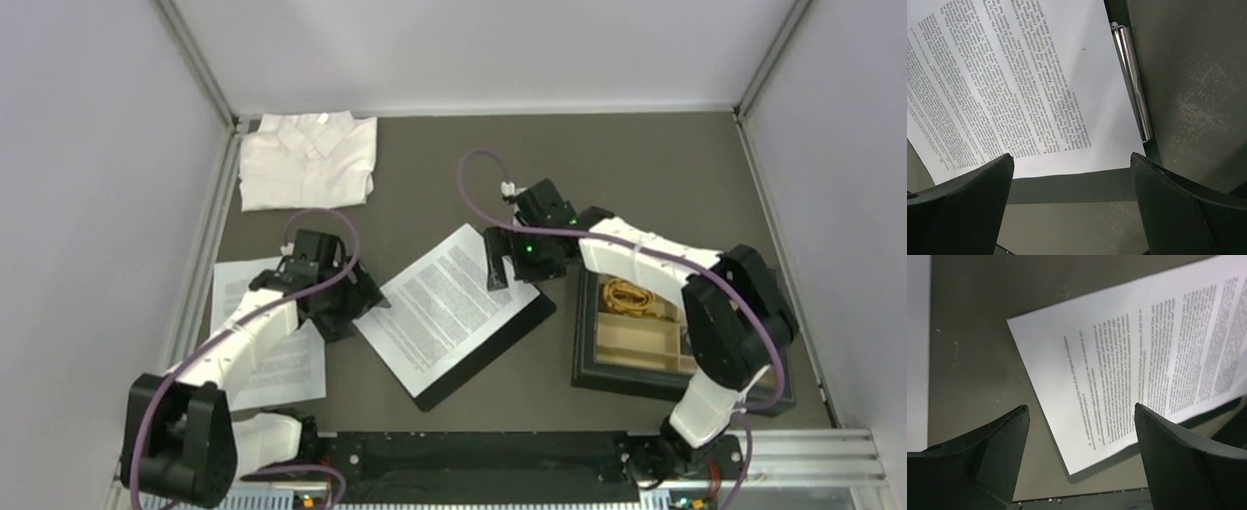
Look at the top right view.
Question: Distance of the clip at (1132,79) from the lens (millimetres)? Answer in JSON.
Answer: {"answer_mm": 164}

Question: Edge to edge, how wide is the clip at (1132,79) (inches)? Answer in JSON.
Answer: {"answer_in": 0.5}

